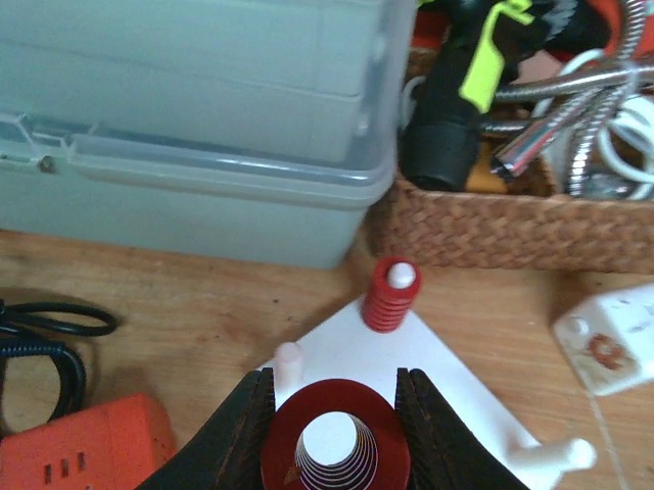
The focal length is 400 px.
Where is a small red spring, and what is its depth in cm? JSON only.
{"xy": [388, 296], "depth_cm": 22.9}
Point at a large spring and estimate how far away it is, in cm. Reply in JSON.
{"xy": [337, 401], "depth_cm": 8.5}
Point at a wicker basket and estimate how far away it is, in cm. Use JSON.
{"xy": [491, 214], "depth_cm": 26.4}
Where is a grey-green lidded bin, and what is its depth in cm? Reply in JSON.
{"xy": [195, 102], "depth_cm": 18.8}
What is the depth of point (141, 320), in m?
0.27
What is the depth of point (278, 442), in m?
0.08
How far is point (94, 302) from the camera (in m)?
0.27
